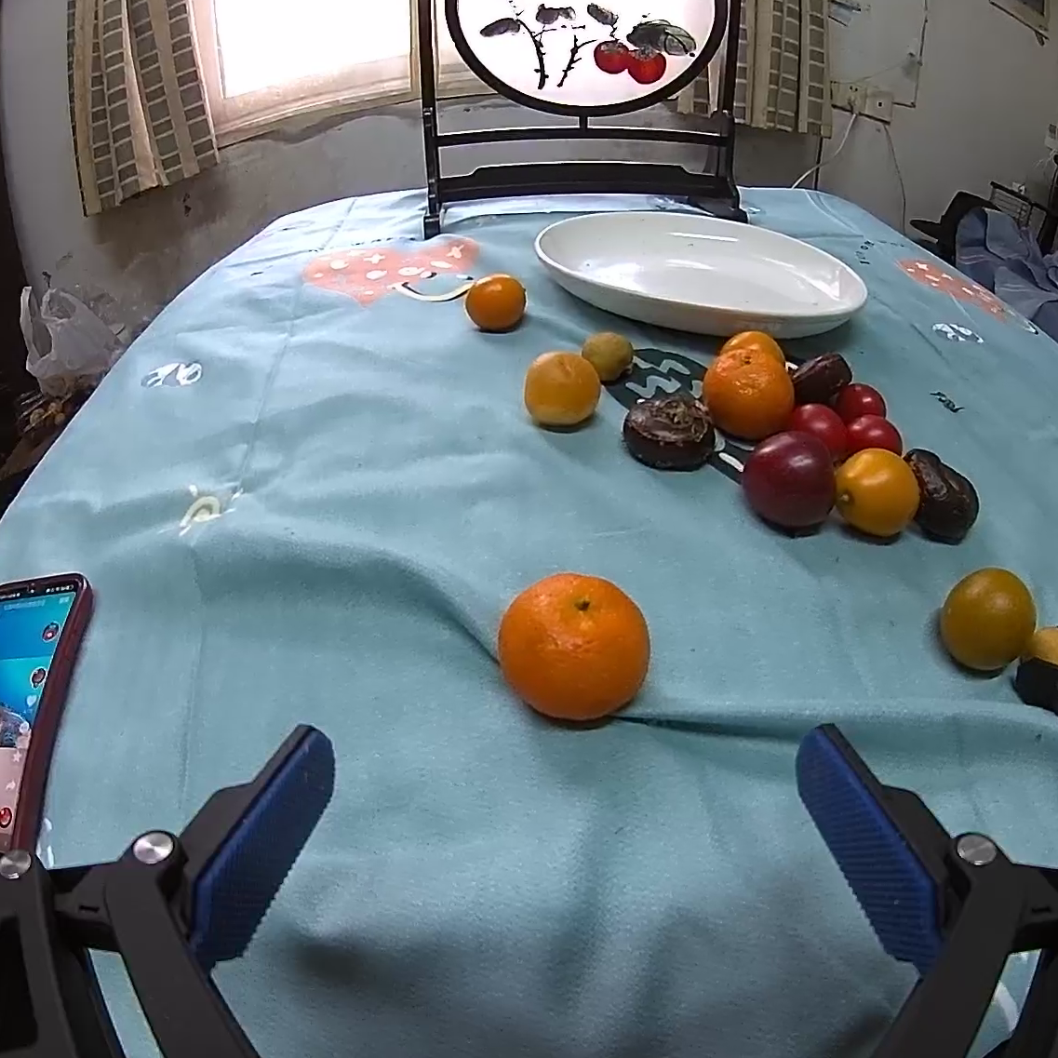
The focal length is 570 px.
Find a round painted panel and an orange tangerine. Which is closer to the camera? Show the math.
Round painted panel: at (578, 96), depth ≈ 47.7 cm
Orange tangerine: at (574, 649), depth ≈ 15.2 cm
Depths: 15.2 < 47.7
Answer: orange tangerine
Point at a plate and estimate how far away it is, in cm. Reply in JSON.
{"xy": [697, 271], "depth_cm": 42.1}
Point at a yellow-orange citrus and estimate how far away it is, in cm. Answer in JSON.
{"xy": [988, 618], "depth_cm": 16.0}
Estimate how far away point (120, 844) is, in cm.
12.9
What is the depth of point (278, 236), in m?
0.547
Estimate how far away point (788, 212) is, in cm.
61.4
